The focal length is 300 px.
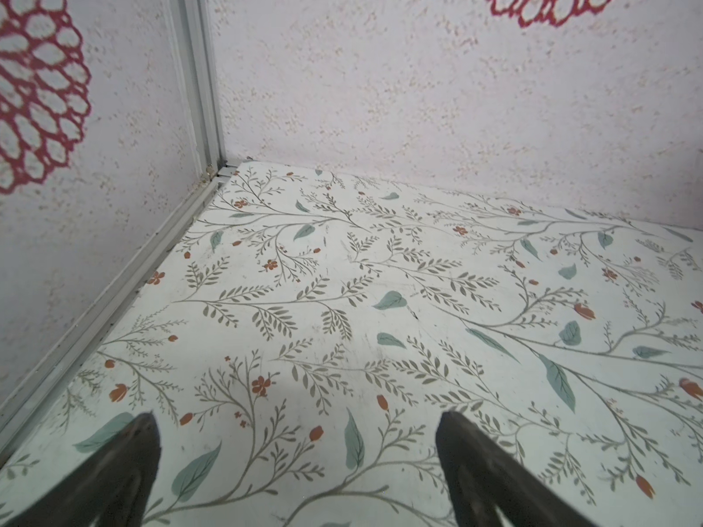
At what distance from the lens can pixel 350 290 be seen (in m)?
0.276

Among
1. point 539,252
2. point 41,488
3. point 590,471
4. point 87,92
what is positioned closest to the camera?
point 41,488

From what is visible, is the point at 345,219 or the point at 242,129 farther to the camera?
the point at 242,129

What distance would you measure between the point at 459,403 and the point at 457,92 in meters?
0.338

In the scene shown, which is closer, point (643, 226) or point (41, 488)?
point (41, 488)

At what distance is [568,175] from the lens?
0.448 meters

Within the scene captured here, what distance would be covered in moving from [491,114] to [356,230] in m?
0.229

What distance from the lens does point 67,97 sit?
213mm

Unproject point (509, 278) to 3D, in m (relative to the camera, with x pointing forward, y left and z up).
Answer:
(0.322, -0.151, -0.014)

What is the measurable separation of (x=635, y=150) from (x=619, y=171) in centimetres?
2.6

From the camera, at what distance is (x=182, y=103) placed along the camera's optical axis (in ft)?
1.214

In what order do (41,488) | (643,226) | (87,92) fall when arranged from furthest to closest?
1. (643,226)
2. (87,92)
3. (41,488)

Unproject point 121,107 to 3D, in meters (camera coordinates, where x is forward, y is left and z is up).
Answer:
(0.271, 0.239, 0.152)

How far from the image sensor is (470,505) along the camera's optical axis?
86mm

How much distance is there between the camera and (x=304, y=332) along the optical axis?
23.8 cm

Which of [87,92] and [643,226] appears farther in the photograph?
[643,226]

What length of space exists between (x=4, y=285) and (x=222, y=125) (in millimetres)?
329

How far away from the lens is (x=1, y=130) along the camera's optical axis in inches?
6.67

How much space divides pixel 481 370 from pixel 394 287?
0.091 m

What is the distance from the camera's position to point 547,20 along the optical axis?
1.134ft

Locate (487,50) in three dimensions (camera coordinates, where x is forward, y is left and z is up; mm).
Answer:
(362, -148, 225)

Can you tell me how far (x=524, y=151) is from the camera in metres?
0.431

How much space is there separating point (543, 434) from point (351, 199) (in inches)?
10.82
